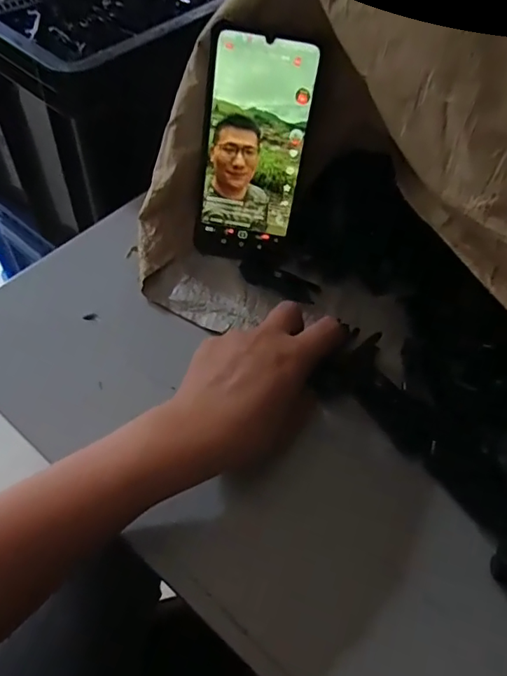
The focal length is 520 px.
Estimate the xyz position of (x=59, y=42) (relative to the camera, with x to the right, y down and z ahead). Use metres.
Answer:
(-0.214, -0.326, 0.573)

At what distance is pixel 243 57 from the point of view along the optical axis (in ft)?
1.173

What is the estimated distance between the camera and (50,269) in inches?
16.37

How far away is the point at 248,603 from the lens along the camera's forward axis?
301 millimetres

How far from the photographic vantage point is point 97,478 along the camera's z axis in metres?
0.267

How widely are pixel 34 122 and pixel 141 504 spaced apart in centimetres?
53.2

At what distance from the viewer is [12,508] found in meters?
0.246

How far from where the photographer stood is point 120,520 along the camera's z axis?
0.281 m

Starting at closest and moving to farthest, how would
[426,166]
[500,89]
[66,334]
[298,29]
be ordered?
1. [500,89]
2. [426,166]
3. [298,29]
4. [66,334]

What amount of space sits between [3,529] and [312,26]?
1.144 feet

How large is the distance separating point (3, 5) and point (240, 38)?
15.72 inches

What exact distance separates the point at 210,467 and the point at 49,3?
59.7 centimetres

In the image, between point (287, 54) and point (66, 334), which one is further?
point (66, 334)

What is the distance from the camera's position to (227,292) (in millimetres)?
423

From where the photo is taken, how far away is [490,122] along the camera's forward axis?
0.268 meters

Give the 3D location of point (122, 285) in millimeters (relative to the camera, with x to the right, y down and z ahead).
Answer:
(-105, -42, 417)

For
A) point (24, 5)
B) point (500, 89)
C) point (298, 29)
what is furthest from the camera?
point (24, 5)

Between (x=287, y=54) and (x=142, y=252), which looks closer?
(x=287, y=54)

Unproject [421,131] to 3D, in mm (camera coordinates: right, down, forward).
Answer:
(95, -117, 294)

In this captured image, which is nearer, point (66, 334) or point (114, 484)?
point (114, 484)

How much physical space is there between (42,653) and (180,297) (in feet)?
0.925

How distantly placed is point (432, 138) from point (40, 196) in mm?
587

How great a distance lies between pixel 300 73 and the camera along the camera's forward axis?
1.180 ft
